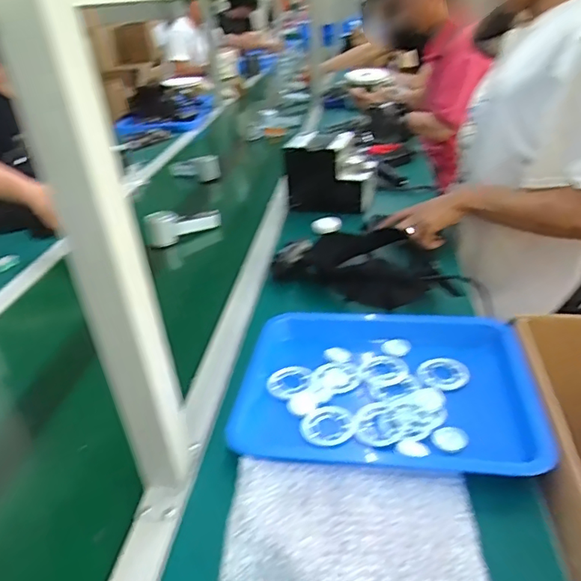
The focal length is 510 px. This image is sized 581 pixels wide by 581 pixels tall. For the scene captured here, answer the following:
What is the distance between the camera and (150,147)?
5.934 ft

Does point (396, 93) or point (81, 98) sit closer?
point (81, 98)

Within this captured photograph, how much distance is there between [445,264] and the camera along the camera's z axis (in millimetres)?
894

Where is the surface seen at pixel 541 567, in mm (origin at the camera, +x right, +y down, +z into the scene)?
(204, 226, 419)

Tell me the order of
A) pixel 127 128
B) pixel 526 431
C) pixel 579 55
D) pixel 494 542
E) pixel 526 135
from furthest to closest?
pixel 127 128 → pixel 526 135 → pixel 579 55 → pixel 526 431 → pixel 494 542

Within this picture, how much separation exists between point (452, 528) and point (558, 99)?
0.62m

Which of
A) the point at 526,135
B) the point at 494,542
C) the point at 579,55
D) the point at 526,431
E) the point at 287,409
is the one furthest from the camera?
the point at 526,135

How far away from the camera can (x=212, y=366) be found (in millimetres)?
710

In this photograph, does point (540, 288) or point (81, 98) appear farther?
point (540, 288)

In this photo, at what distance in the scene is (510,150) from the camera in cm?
84.9

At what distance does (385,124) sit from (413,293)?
0.84 metres

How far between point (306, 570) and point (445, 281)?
0.46 metres

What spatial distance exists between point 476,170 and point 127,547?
32.07 inches

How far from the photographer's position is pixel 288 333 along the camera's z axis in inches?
28.40

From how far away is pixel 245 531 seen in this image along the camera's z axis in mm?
464

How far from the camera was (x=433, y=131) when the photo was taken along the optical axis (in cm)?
140.2

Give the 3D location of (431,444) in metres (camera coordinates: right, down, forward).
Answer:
(0.149, 0.163, 0.543)

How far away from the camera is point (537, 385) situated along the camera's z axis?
573mm

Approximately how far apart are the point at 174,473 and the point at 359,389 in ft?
0.78

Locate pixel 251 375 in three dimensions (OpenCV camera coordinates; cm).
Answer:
(-5.0, 10.9, 66.0)

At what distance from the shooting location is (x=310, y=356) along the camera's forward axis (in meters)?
0.69

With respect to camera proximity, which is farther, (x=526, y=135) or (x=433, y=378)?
(x=526, y=135)

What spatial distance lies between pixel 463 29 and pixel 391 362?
3.566 ft
